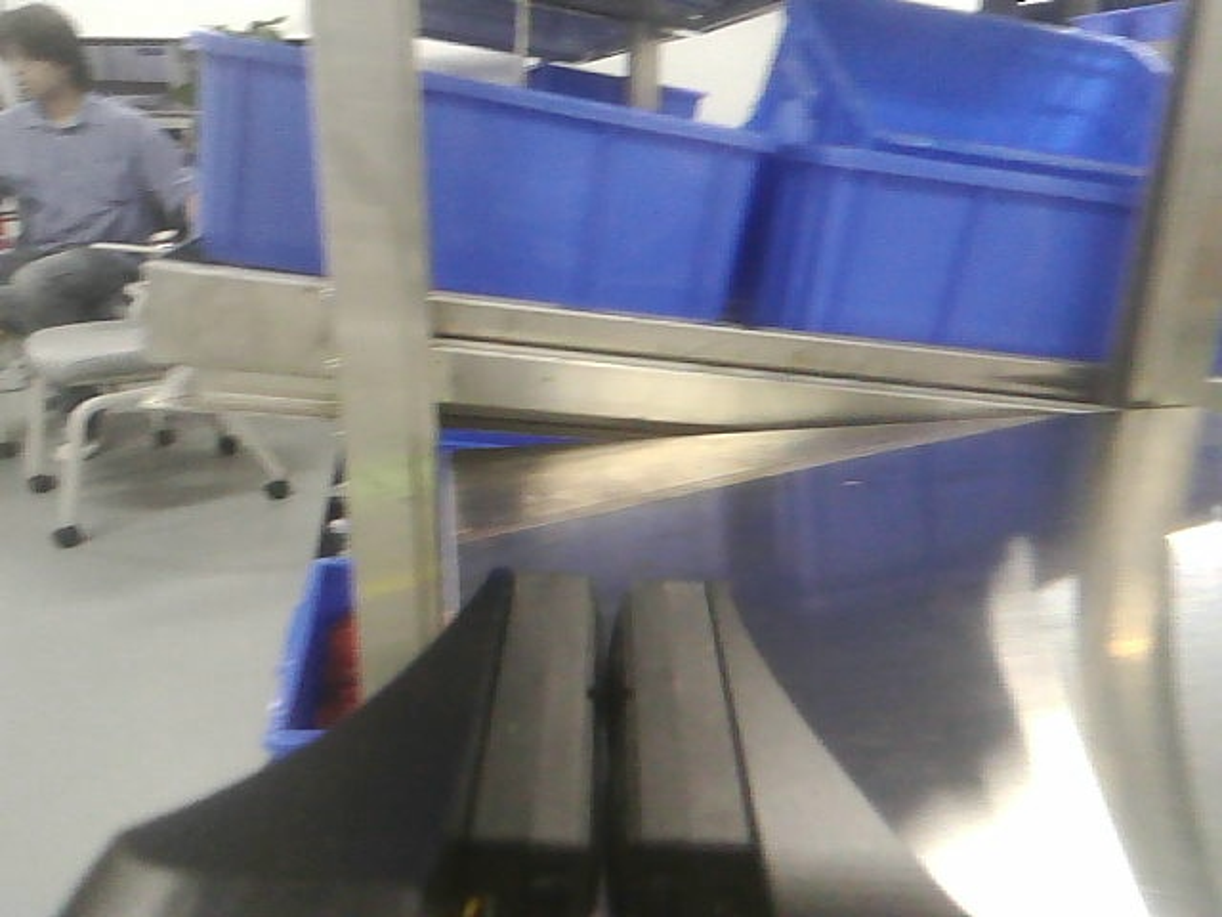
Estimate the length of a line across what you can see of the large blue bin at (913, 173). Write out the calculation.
Actual size ≈ 27.8 cm
Opposite edges: (777, 155), (1138, 204)
Size in pixels = sqrt((1138 - 777)^2 + (204 - 155)^2) = 364 px
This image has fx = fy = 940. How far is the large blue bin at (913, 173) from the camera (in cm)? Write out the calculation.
Distance = focal length * actual size / size in pixels = 940 * 27.8 / 364 = 71.8 cm
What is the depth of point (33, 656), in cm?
189.3
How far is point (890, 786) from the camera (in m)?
0.336
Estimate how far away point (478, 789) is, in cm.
7.3
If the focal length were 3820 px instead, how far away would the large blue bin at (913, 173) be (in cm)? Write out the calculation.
Distance = focal length * actual size / size in pixels = 3820 * 27.8 / 364 = 291.7 cm
